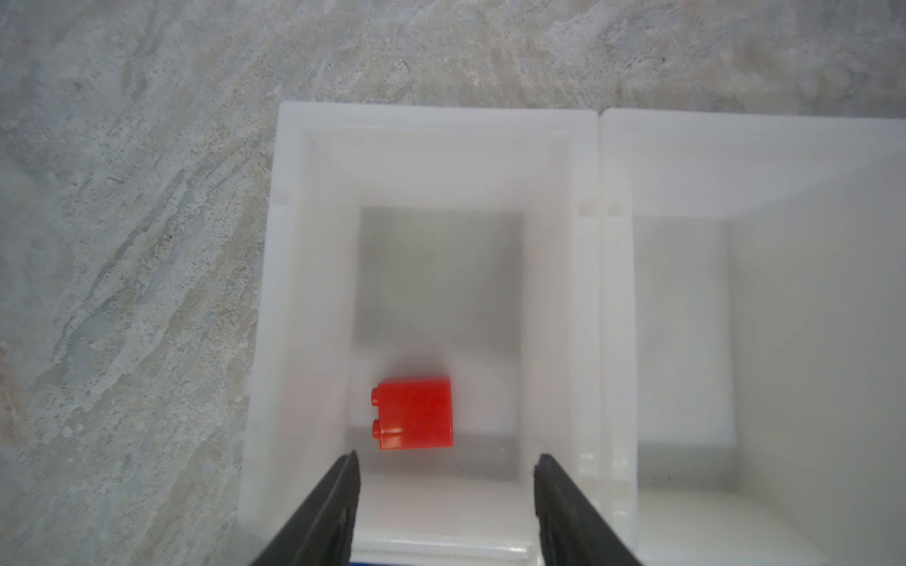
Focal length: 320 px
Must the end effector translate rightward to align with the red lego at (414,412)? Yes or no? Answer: No.
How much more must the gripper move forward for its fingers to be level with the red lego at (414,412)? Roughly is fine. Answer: Depth-wise, along the approach, the red lego at (414,412) lies in front of the fingers by 6 cm.
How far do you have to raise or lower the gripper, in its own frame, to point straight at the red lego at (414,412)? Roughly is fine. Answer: The gripper's vertical error to the red lego at (414,412), expressed in its own frame, is 4 cm down.
